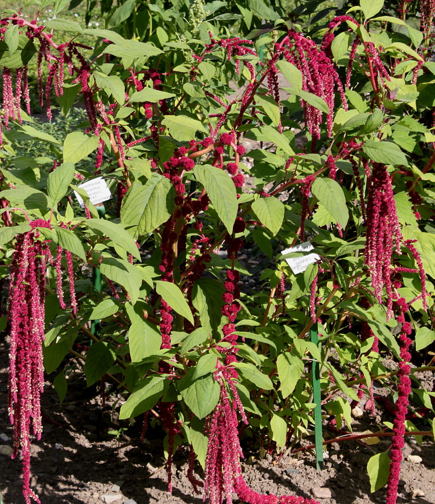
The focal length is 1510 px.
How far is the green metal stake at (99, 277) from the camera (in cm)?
300.7
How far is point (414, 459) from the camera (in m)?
3.011
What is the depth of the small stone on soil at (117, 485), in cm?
285.9
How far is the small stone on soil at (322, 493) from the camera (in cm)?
289.4
